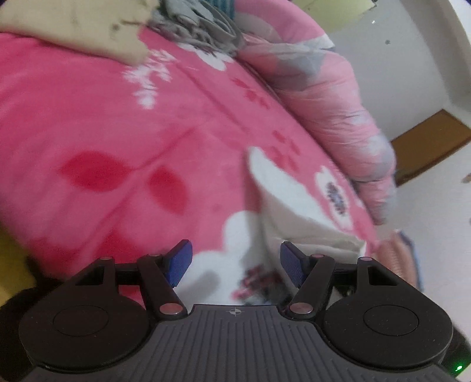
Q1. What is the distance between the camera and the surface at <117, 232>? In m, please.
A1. Close to 0.136m.

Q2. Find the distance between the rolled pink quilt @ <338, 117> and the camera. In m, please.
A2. About 0.643m from the camera.

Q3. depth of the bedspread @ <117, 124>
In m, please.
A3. The camera is 0.171m from the bedspread @ <117, 124>.

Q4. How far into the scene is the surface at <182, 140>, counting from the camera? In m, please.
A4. The camera is 0.231m from the surface at <182, 140>.

